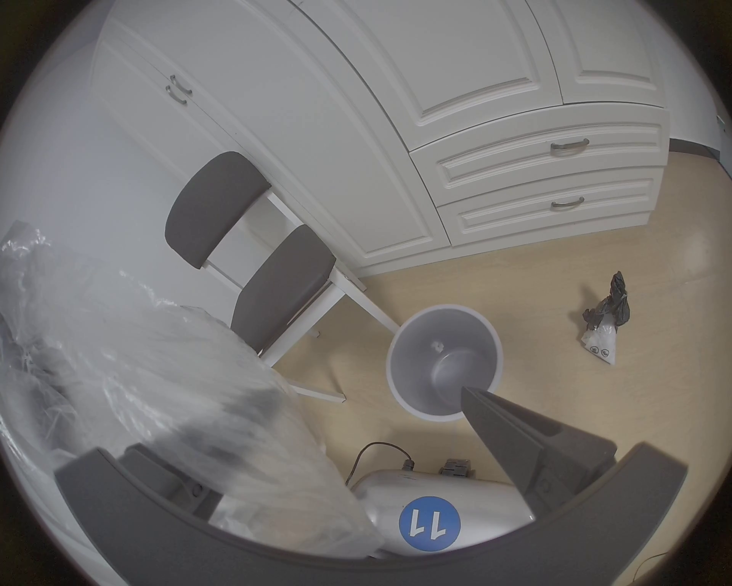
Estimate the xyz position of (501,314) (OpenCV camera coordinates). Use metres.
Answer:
(0.412, 0.061, 0.527)

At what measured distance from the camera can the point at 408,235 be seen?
67.8cm

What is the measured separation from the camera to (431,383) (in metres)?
0.537

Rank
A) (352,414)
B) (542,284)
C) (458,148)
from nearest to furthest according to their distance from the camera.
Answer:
1. (458,148)
2. (542,284)
3. (352,414)

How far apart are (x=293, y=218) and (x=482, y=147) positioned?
1.934 ft

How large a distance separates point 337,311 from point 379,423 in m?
0.555

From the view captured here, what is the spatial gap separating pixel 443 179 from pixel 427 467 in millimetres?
779

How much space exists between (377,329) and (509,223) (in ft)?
1.962

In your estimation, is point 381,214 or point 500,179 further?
point 381,214

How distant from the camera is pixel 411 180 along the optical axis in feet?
1.619

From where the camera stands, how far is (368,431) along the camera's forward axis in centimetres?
56.9

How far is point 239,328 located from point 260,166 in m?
0.499

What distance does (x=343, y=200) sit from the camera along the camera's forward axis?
601 millimetres

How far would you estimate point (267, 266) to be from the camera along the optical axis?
59.0 cm

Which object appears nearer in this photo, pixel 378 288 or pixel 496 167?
pixel 496 167

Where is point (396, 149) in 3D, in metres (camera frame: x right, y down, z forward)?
(0.076, -0.360, 0.425)

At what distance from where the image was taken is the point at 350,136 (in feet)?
1.363

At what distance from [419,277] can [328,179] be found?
49.8 centimetres

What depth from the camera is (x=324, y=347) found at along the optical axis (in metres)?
0.892

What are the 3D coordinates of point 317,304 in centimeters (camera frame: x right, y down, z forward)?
(-10.2, 2.2, 41.5)

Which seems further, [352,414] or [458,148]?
[352,414]

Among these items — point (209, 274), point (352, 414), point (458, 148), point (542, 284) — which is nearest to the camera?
point (458, 148)

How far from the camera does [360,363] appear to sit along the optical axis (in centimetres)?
73.1
